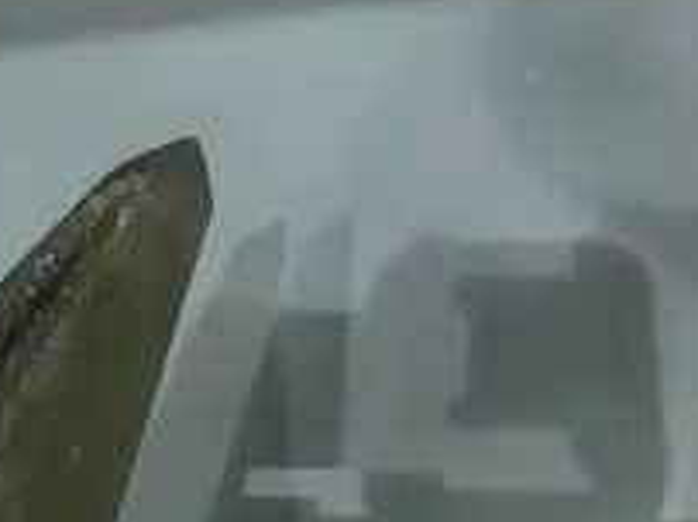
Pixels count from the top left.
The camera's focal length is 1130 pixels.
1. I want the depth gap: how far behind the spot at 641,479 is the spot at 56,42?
approximately 4.6 cm
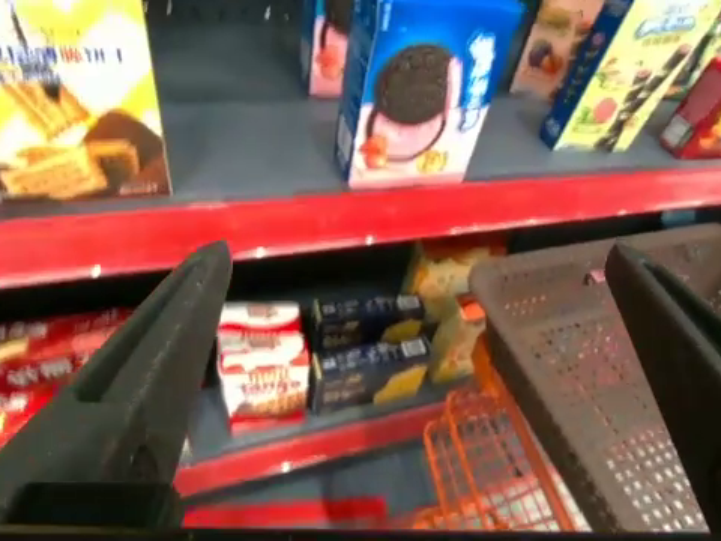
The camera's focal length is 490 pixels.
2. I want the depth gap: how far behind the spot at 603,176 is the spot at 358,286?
approximately 36.6 cm
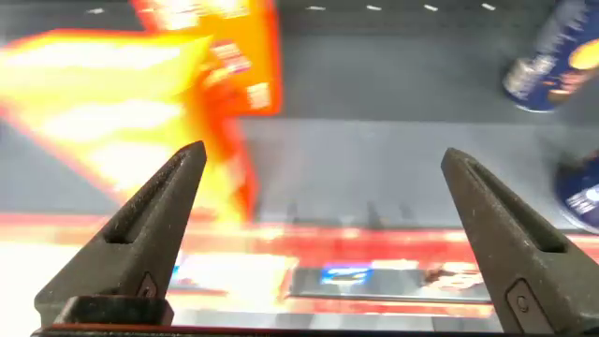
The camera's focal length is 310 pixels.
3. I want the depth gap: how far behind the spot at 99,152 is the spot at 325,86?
approximately 18.5 cm
